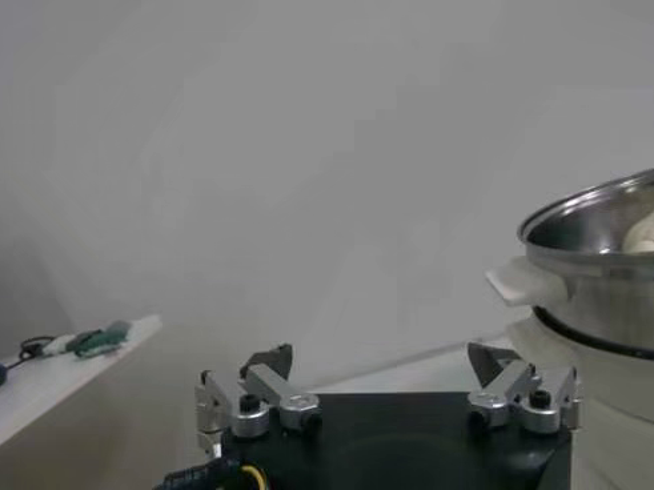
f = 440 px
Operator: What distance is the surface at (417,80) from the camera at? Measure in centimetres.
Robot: approx. 62 centimetres
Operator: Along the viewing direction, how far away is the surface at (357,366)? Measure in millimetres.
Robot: approx. 726 millimetres
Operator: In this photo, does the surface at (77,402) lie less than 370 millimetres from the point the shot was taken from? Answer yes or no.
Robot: no
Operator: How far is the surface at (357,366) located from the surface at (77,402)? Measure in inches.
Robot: approx. 20 inches
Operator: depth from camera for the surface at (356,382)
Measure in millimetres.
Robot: approx. 701 millimetres
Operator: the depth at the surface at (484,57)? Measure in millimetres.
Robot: approx. 605 millimetres
